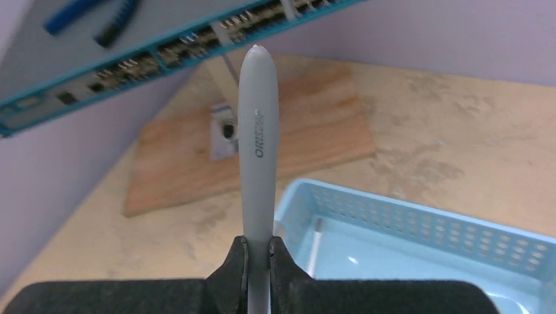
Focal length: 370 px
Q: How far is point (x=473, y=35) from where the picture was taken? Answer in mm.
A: Depth: 538 mm.
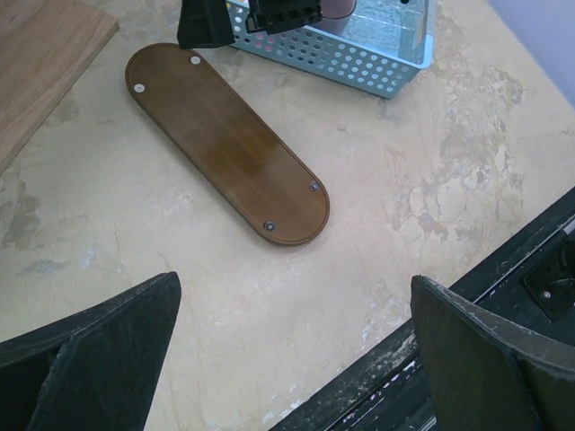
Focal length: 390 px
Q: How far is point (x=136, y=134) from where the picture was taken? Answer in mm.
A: Depth: 470 mm.
